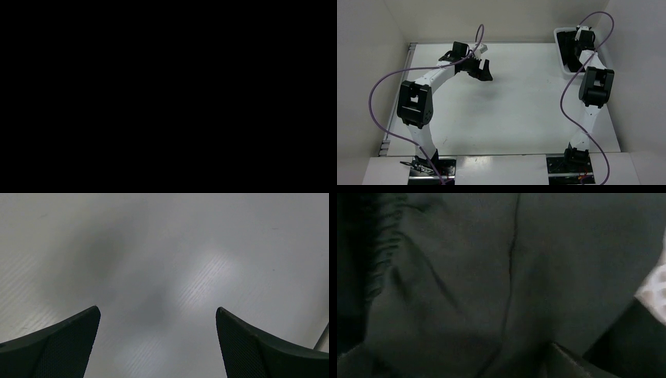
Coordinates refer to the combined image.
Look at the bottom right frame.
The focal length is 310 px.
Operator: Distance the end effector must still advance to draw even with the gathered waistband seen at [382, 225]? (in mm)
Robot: 27 millimeters
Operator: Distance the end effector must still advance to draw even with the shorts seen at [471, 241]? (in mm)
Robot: 19 millimeters
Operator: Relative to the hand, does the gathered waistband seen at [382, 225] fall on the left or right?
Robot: left
